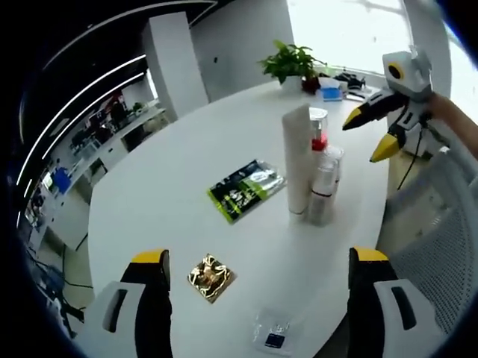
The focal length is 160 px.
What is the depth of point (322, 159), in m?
0.18
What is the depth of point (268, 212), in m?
0.28
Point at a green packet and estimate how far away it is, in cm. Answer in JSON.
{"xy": [244, 188], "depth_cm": 33.4}
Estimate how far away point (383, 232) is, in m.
0.20
